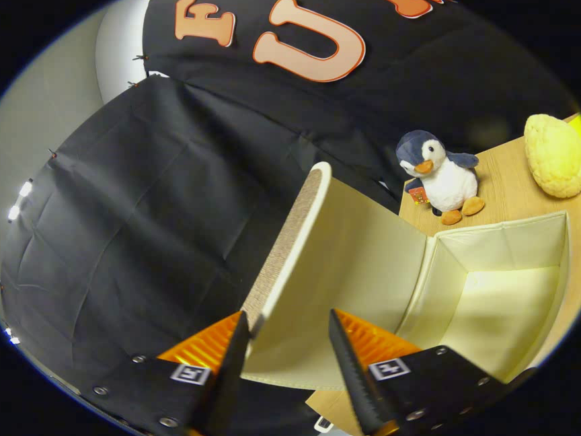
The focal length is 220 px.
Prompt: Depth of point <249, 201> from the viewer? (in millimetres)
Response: approximately 748 millimetres

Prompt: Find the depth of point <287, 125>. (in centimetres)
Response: approximately 82.4 centimetres

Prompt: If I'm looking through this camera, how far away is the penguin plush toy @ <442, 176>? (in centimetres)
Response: approximately 34.4 centimetres

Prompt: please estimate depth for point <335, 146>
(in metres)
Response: approximately 0.787 metres

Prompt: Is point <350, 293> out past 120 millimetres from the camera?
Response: yes

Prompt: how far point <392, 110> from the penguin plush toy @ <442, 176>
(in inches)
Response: approximately 12.9 inches

